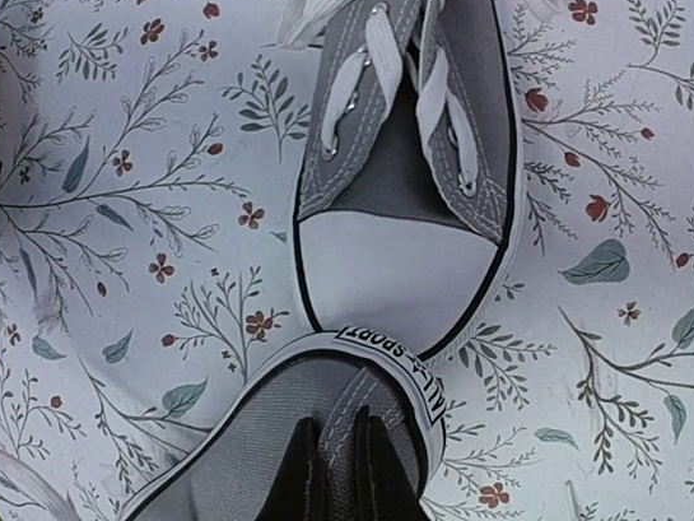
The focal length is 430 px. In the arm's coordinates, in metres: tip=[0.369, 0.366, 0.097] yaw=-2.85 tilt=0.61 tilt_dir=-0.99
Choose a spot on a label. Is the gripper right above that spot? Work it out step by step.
Label: at (368, 339)
Going straight down, the gripper lands at: (341, 433)
Gap right in the image ≈ 0.004 m
Gap up in the image ≈ 0.020 m
Image right, in the arm's axes = (cos(yaw), sin(yaw)) = (cos(-2.85), sin(-2.85)) = (-0.958, -0.287)
Image up, in the arm's axes = (-sin(yaw), cos(yaw)) = (0.287, -0.958)
Move = gap right × image right + gap up × image up = 0.004 × (-0.958, -0.287) + 0.020 × (0.287, -0.958) = (0.002, -0.020) m
Target = tip + move = (0.369, 0.366) + (0.002, -0.020) = (0.371, 0.346) m
Length of the move = √(0.002² + (-0.020)²) = 0.02010 m
Lined up (within 0.02 m)? 0.02010 ≥ 0.02, so no
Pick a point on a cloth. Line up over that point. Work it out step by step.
Cloth: at (111, 303)
Going straight down, the gripper lands at: (341, 433)
Gap right in the image ≈ -0.141 m
Gap up in the image ≈ 0.022 m
Image right, in the arm's axes = (cos(yaw), sin(yaw)) = (cos(-2.85), sin(-2.85)) = (-0.958, -0.287)
Image up, in the arm's axes = (-sin(yaw), cos(yaw)) = (0.287, -0.958)
Move = gap right × image right + gap up × image up = -0.141 × (-0.958, -0.287) + 0.022 × (0.287, -0.958) = (0.141, 0.019) m
Target = tip + move = (0.369, 0.366) + (0.141, 0.019) = (0.510, 0.385) m
Length of the move = √(0.141² + 0.019²) = 0.142 m
Lined up to begin with (within 0.02 m)? 0.142 ≥ 0.02, so no
